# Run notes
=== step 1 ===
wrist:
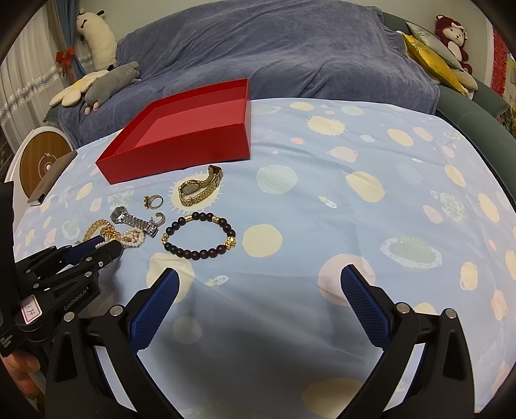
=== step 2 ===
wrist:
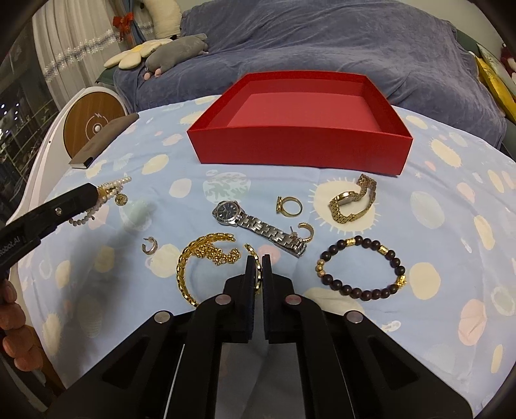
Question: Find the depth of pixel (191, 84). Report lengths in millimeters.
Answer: Roughly 778mm

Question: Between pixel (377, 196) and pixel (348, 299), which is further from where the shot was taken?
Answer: Pixel (377, 196)

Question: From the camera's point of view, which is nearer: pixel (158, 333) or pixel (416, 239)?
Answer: Pixel (158, 333)

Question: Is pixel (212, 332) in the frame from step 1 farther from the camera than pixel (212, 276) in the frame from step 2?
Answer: No

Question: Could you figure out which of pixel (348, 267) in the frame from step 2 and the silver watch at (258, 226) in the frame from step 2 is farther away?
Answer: The silver watch at (258, 226) in the frame from step 2

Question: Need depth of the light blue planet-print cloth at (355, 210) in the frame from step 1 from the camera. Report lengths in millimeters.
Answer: Roughly 180mm

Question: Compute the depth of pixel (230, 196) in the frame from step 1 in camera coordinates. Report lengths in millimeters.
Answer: Roughly 211mm

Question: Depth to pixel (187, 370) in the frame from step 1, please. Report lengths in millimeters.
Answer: Roughly 104mm

